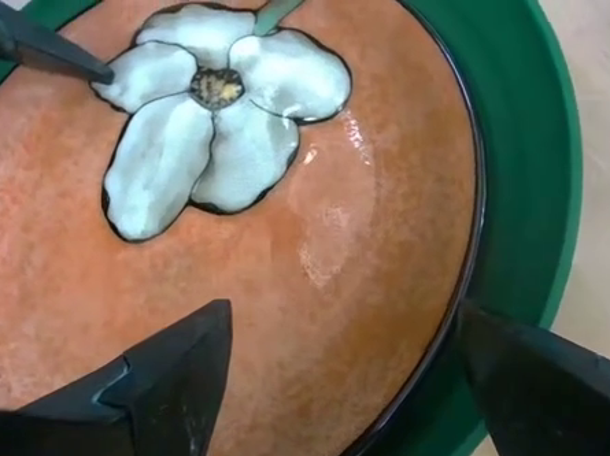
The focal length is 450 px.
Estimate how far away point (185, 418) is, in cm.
7.7
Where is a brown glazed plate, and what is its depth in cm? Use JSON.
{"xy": [252, 177], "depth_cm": 16.0}
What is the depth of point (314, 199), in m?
0.15
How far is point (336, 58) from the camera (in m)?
0.17
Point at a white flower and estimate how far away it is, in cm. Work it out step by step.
Pixel: (218, 86)
Opposite edges: (110, 220), (270, 34)
Size in pixels = sqrt((270 - 110)**2 + (220 - 34)**2) = 245 px
Physical size ~ 9.5 cm
Depth = focal length * physical size / size in pixels = 450 * 9.5 / 245 = 17.4 cm
